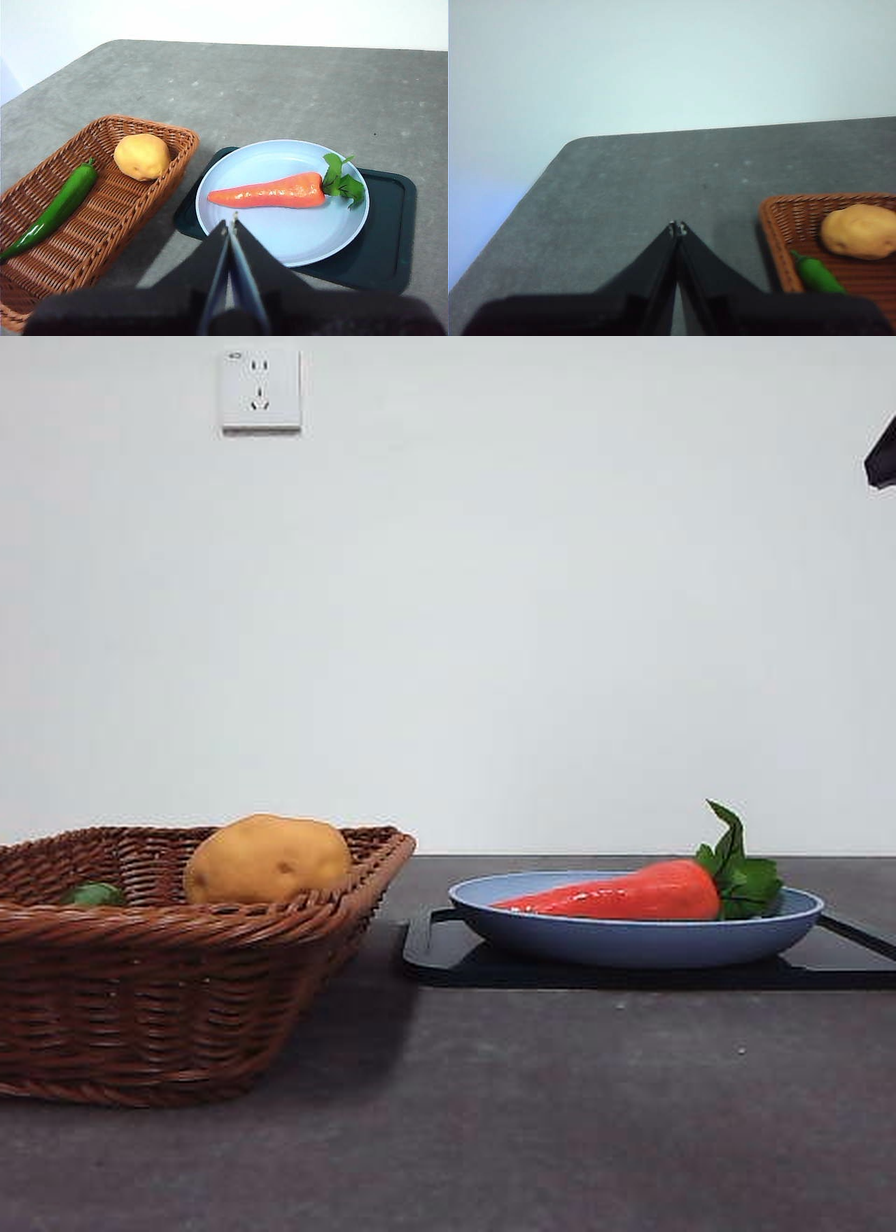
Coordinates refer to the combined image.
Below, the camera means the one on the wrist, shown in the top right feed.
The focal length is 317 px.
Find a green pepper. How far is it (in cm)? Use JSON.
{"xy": [819, 275], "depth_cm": 33.9}
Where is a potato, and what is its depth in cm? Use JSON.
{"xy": [860, 232], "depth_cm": 36.4}
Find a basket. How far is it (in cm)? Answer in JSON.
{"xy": [777, 232], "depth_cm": 37.4}
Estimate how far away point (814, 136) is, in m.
0.734
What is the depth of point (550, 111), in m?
0.783
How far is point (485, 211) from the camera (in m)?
0.901
